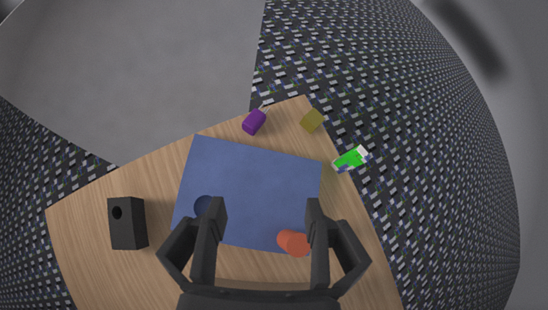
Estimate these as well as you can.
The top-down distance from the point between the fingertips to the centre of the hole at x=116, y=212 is 0.202 metres.
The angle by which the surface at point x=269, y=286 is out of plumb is 0 deg.
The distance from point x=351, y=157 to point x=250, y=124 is 0.159 metres.
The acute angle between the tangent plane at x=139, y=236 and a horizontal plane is 90 deg.
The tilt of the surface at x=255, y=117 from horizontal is 1 deg.
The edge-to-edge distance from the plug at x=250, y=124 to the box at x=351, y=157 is 0.133 metres.
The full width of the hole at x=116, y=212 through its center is 0.020 metres.
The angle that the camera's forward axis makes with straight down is 19 deg.
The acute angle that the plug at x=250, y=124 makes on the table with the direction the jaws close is 57 deg.
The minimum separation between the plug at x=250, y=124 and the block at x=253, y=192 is 0.024 metres.
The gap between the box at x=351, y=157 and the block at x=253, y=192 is 0.025 metres.
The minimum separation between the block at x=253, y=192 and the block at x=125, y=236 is 0.050 metres.
